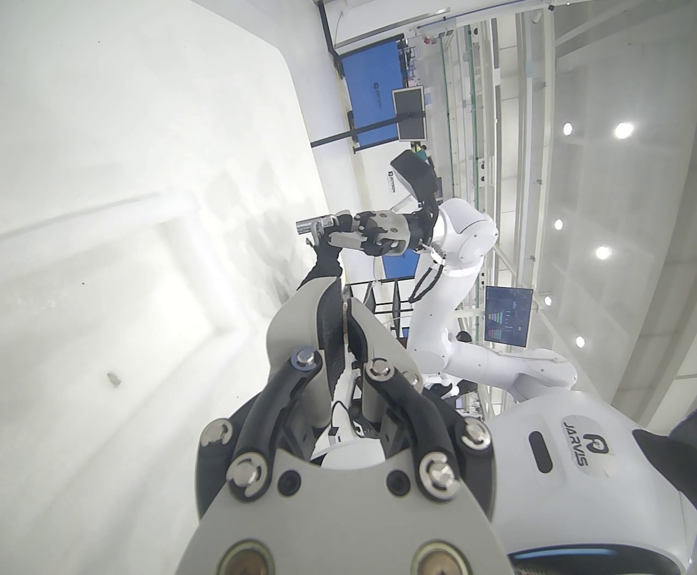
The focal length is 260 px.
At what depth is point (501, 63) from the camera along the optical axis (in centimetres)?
373.8

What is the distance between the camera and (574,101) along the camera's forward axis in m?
3.254

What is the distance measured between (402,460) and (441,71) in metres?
5.539

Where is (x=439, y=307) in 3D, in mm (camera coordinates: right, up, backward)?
(190, -24, -498)

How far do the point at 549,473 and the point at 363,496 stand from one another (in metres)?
0.483

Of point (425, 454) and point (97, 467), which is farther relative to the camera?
point (97, 467)

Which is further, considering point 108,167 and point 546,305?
point 546,305

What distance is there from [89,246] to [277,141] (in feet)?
1.423

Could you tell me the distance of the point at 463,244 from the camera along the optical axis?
419 millimetres

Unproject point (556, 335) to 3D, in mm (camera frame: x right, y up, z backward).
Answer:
(3802, -706, -4414)

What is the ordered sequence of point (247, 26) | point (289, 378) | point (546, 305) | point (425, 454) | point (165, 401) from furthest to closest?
1. point (546, 305)
2. point (247, 26)
3. point (165, 401)
4. point (289, 378)
5. point (425, 454)

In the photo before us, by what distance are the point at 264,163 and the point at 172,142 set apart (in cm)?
20.0

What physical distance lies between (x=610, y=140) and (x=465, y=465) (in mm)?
4822

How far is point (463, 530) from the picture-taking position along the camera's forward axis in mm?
47

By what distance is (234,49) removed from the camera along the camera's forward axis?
38.9cm

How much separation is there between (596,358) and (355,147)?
4868 millimetres

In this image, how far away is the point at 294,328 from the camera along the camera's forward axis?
10.4 cm

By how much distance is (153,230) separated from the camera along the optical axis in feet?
0.761

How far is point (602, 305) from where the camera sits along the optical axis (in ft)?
11.468

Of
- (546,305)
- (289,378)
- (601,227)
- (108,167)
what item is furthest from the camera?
(546,305)

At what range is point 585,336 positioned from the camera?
386.9 centimetres

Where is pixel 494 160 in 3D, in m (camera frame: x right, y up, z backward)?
(2.702, 2.363, -4.427)

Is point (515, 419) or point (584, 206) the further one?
point (584, 206)
